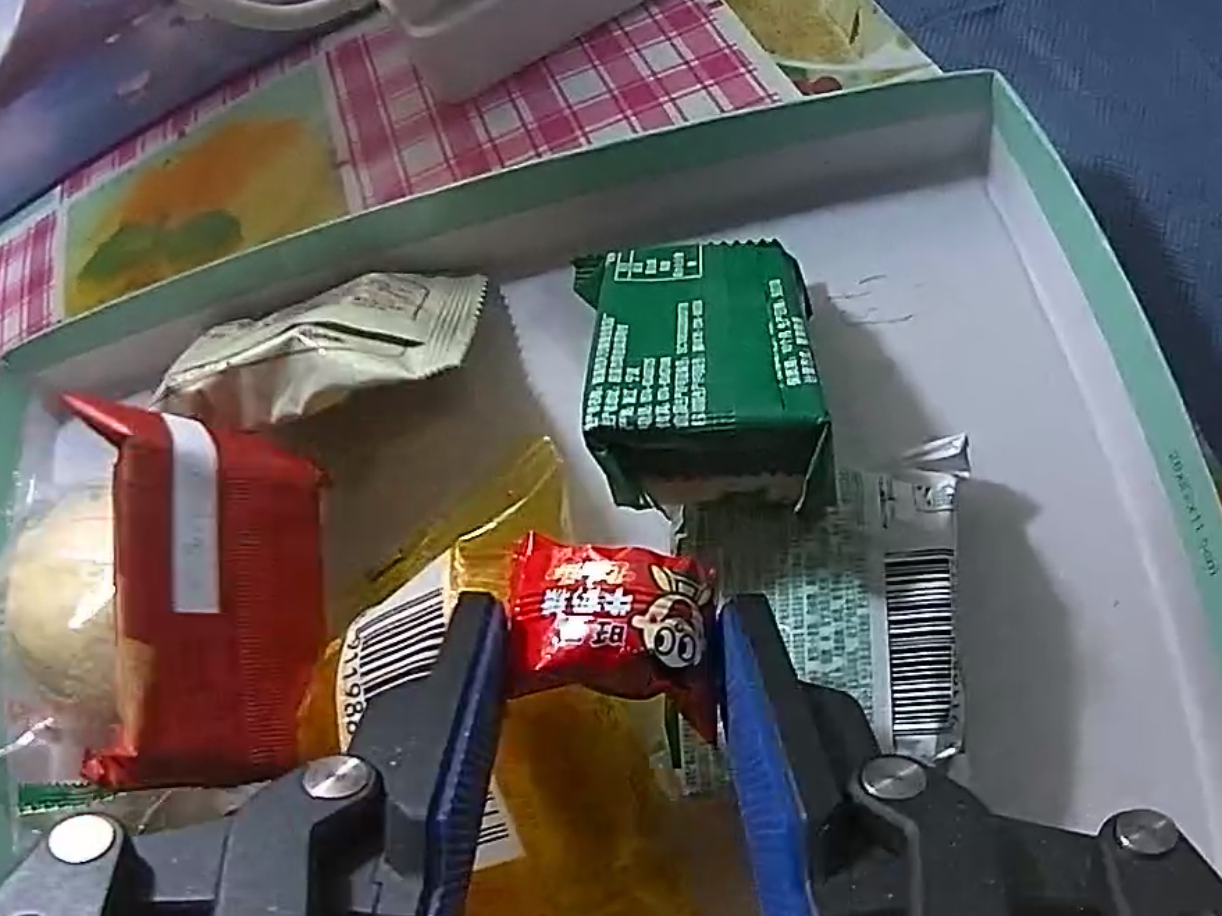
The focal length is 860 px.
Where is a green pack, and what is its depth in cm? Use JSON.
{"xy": [702, 387], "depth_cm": 14.2}
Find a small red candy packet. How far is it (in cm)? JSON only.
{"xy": [609, 619], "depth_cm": 11.3}
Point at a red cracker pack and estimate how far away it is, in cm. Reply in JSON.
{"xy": [216, 513], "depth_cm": 14.3}
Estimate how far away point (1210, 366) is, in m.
0.173
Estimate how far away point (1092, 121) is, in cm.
20.8
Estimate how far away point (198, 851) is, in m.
0.070
